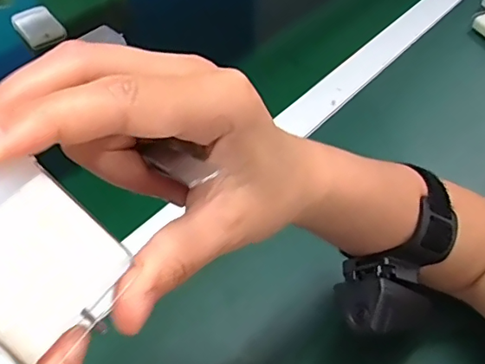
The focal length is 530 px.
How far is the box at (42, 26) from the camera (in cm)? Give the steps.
Endpoints: (24, 10), (52, 45)
Physical size ≈ 5.3 cm
Size in the image = √((52 − 24)² + (45 − 10)²) = 45 px
Distance from the camera = focal length × physical size ÷ size in the image = 530 × 5.3 ÷ 45 = 62.4 cm
